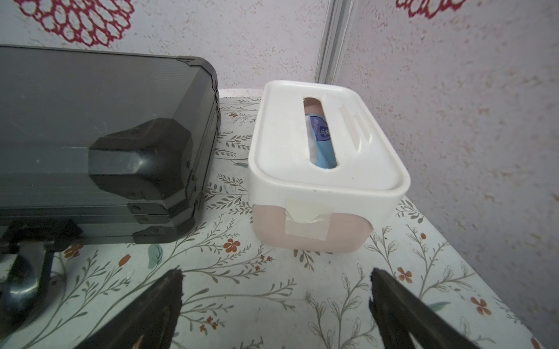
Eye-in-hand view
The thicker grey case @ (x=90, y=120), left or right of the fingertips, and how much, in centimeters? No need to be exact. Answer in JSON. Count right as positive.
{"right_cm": -15}
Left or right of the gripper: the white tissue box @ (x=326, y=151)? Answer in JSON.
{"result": "right"}
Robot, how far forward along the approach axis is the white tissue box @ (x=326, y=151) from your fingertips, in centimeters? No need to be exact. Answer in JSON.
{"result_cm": 11}
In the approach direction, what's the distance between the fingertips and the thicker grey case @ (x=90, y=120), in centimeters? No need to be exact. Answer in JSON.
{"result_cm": 9}
